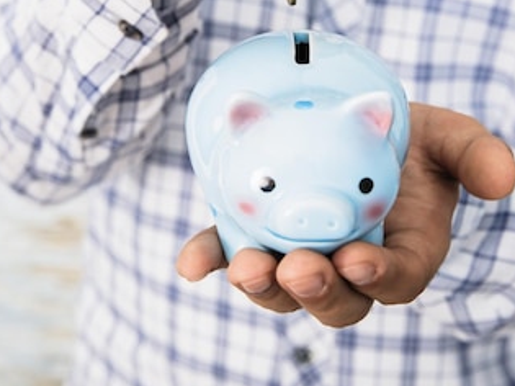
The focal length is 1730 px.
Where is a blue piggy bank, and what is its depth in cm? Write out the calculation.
Location: (298, 143)
Opposite edges: (285, 252), (309, 31)
Span in the image = sqrt((309 - 285)^2 + (252 - 31)^2) = 222 px
True span ≈ 7.3 cm
Distance from the camera = focal length * true span / span in the image = 1730 * 7.3 / 222 = 56.9 cm
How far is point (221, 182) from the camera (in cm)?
57.6
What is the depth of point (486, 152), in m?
0.61
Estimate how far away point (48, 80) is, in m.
0.71
